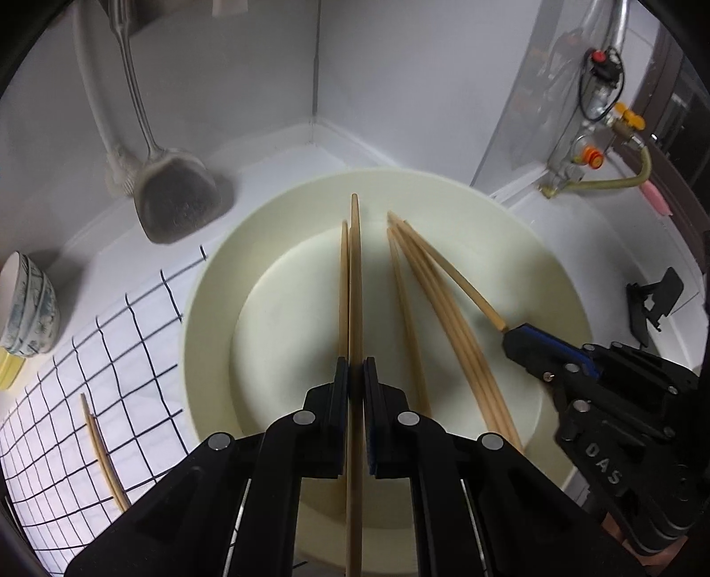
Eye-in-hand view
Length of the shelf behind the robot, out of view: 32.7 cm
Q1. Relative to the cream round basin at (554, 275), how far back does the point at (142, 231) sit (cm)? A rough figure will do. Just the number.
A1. 7

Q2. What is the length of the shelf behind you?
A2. 32.7 cm

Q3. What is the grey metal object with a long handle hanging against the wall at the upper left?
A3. It is a metal spatula.

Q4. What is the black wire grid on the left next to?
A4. The black wire grid is next to the cream round basin.

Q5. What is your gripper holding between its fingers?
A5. A wooden chopstick

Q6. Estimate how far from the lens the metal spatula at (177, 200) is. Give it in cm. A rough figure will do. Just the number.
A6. 22

